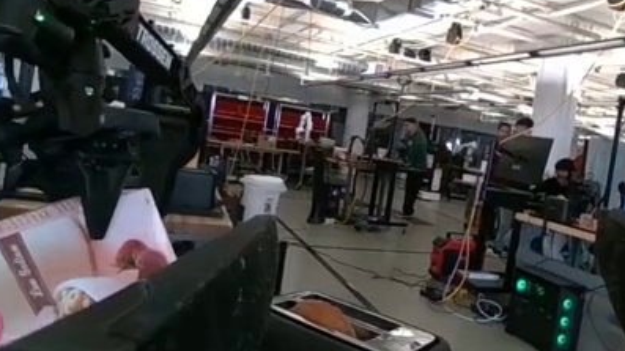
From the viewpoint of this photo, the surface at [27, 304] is 426 millimeters away.
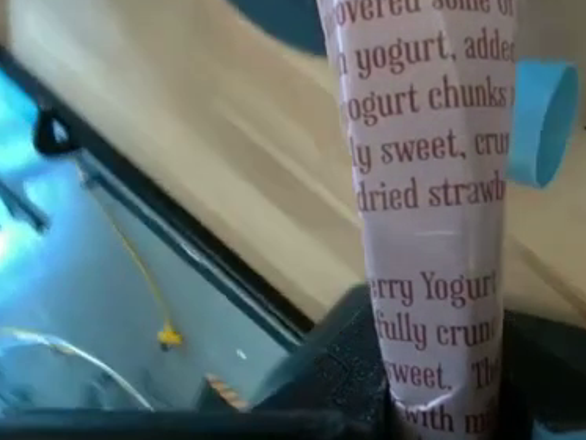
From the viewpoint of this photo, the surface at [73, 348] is 3568 millimeters away.
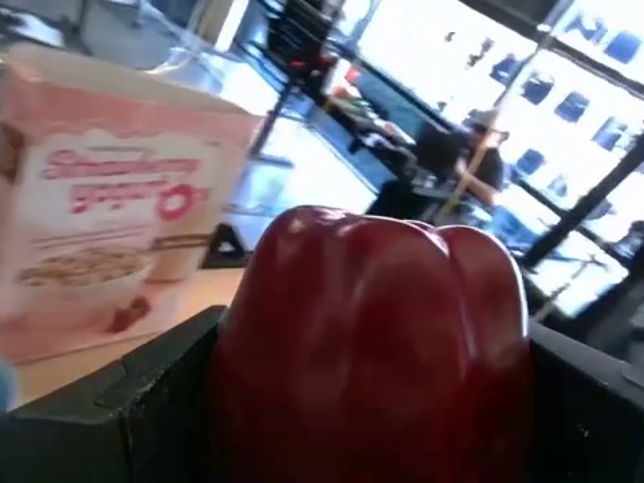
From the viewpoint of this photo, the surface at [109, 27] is 3864 millimeters away.
